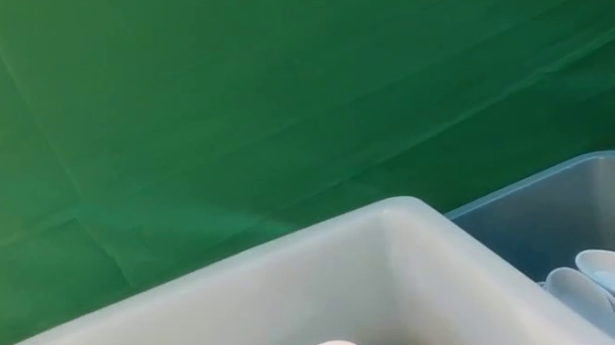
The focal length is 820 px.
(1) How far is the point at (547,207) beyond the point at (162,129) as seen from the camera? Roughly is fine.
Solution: 11 cm, approximately.
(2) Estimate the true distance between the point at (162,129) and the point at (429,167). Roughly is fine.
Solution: ~23 cm
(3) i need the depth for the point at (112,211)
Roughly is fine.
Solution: Roughly 60 cm.
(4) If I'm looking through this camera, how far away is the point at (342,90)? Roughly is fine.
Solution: Roughly 65 cm from the viewpoint.
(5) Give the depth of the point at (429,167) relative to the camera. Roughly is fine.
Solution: Looks like 69 cm.
